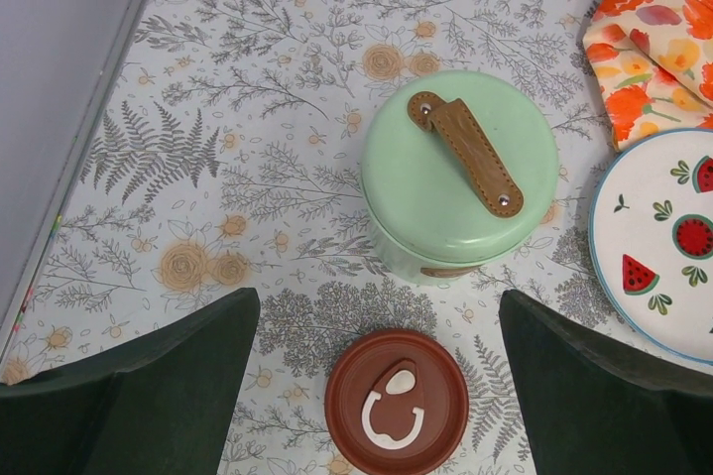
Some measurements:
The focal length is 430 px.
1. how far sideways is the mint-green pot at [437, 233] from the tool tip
Right: 2.8 centimeters
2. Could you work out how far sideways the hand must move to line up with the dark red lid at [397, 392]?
Right: 1.1 centimeters
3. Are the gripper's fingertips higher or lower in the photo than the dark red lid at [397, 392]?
Higher
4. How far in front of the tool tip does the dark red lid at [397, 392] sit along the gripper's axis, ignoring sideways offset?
4.2 centimeters
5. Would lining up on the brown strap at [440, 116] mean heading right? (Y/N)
Y
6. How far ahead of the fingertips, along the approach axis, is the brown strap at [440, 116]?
10.0 centimeters
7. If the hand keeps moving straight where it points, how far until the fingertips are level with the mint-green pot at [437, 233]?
6.1 centimeters
